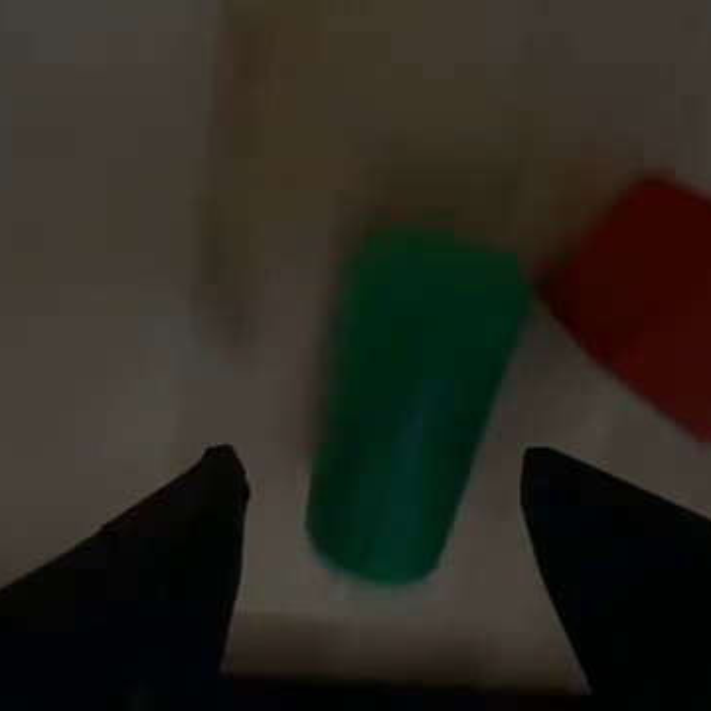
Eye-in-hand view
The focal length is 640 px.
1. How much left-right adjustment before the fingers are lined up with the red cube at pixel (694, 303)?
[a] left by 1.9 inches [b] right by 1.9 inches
b
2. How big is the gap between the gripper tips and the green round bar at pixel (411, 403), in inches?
0.6 inches
